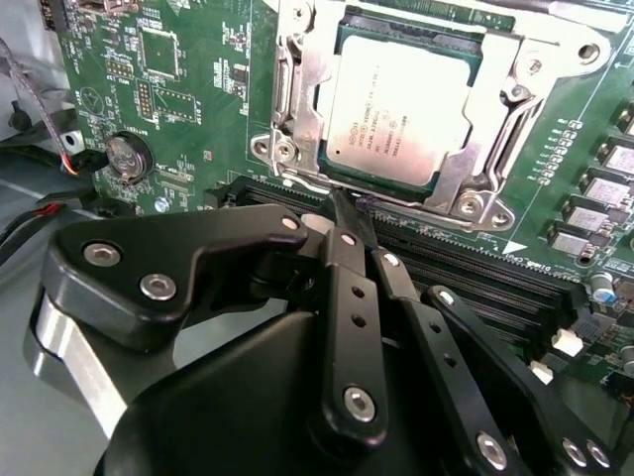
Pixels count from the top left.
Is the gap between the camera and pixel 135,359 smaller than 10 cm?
Yes.
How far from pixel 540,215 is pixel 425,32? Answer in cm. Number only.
7.2
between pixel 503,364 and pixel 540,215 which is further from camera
pixel 540,215
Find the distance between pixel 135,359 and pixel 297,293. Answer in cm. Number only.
5.2
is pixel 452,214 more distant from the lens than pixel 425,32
Yes.
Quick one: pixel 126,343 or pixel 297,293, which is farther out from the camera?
pixel 297,293
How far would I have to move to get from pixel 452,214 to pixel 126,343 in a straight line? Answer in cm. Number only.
11.1
